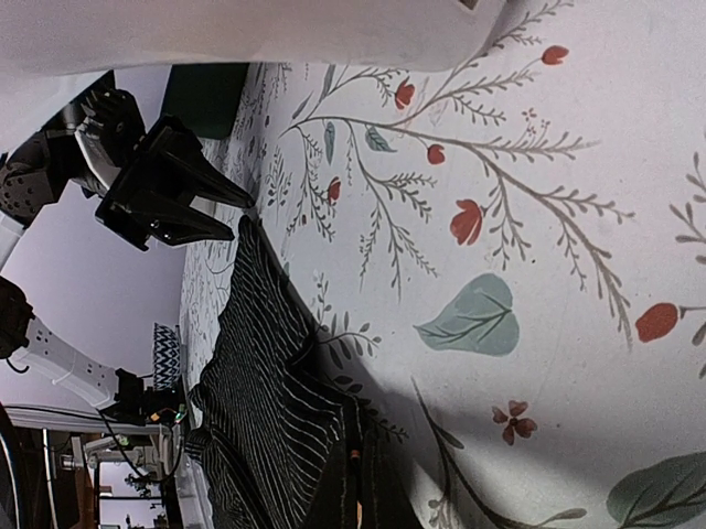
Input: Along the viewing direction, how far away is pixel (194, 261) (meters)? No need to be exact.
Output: about 0.55m
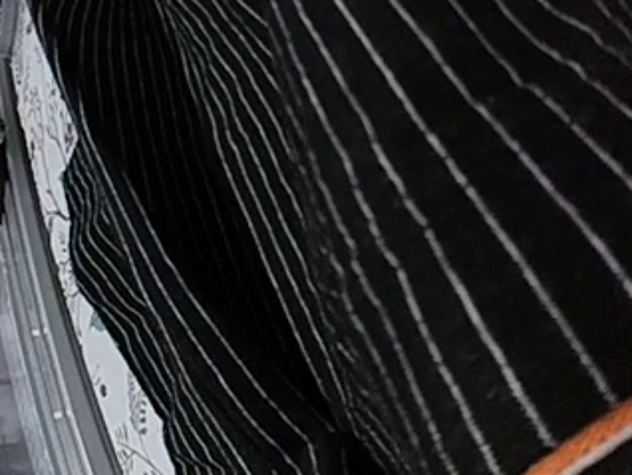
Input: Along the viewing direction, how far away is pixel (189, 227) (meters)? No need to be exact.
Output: about 0.16m
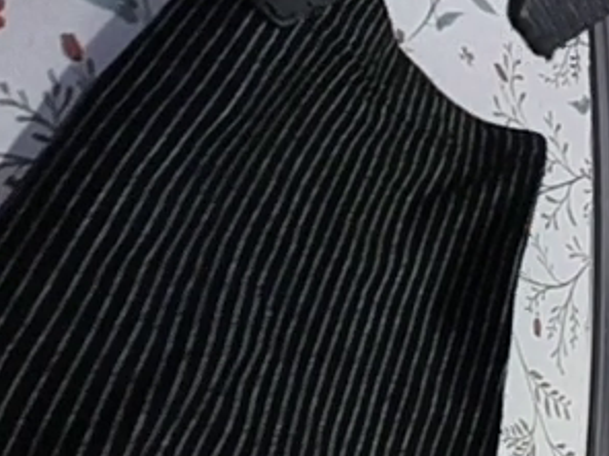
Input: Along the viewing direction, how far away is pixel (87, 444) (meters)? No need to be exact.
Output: about 0.15m
